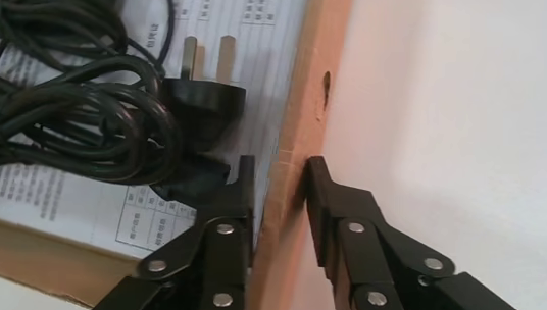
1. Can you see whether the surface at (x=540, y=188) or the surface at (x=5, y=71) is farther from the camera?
surface at (x=5, y=71)
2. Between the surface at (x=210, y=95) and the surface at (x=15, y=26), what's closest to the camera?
surface at (x=210, y=95)
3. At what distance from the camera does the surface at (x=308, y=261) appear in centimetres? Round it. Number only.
17
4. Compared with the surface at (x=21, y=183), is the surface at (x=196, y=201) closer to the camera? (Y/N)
Y
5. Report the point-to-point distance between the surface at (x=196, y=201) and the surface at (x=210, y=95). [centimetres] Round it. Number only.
4
